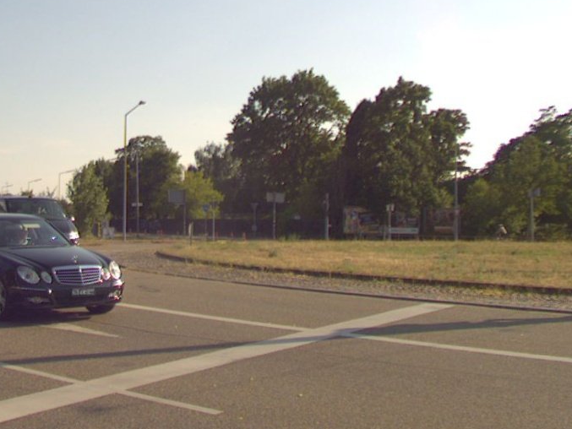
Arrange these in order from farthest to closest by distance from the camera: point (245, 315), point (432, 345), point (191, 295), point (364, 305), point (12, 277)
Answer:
1. point (191, 295)
2. point (364, 305)
3. point (245, 315)
4. point (12, 277)
5. point (432, 345)

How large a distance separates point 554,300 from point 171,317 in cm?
622

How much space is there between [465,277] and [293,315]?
18.5 ft

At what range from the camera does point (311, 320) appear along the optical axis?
462 inches

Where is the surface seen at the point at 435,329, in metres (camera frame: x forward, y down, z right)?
(11.05, 1.37, 1.75)

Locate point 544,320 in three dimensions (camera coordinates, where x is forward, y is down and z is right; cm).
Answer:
(1229, 137, 333)

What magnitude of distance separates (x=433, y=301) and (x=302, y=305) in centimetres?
220

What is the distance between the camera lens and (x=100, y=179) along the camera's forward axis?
69920mm

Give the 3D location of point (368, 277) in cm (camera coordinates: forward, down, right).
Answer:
(1772, 122, 156)

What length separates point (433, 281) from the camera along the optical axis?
55.1 feet

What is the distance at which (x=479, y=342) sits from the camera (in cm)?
1003

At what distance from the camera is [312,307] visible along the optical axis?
1330 centimetres

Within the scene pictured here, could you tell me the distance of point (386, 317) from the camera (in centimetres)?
1219

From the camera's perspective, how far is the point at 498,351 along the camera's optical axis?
9.49m

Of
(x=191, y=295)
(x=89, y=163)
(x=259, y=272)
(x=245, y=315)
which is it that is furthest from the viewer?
(x=89, y=163)

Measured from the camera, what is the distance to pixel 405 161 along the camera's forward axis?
83.5 m

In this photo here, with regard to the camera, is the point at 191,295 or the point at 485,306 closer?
the point at 485,306

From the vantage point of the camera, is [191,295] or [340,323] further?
[191,295]

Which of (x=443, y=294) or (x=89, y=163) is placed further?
(x=89, y=163)

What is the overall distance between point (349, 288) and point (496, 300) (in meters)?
2.65

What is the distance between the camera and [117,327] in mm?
10414

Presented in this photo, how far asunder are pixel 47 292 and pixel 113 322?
1.03 meters

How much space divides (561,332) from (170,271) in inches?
422
